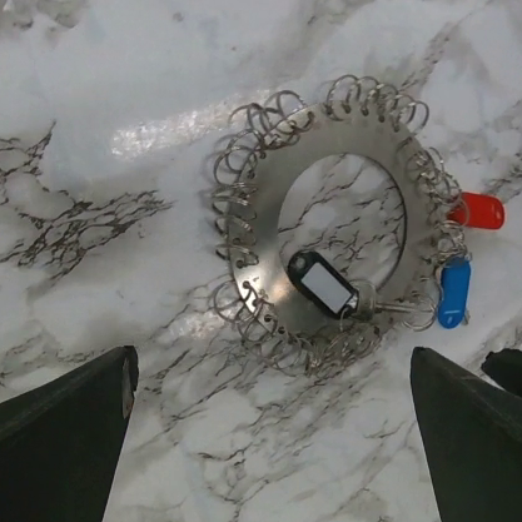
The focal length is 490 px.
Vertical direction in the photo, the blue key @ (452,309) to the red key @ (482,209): up.
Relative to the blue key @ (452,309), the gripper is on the left.
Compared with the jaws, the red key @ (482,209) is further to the right in the image.
